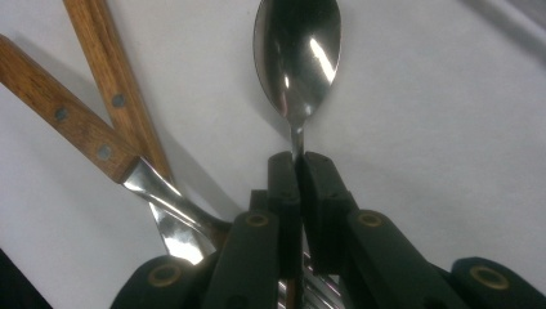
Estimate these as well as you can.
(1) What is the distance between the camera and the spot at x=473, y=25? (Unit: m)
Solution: Somewhere near 0.116 meters.
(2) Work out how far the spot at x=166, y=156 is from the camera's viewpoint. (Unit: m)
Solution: The depth is 0.125 meters.
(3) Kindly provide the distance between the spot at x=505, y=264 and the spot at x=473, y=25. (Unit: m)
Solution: Somewhere around 0.098 meters.
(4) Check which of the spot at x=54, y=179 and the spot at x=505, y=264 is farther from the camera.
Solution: The spot at x=54, y=179 is the more distant one.
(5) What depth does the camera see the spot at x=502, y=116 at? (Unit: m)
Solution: I'd estimate 0.113 meters.
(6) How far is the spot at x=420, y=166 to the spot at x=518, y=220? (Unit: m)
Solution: About 0.042 meters, straight-line.
